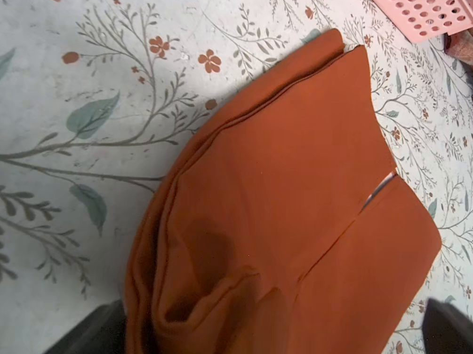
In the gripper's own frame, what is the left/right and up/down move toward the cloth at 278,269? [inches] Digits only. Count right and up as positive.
0.2, -3.5

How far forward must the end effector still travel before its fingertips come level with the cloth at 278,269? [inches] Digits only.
3.9

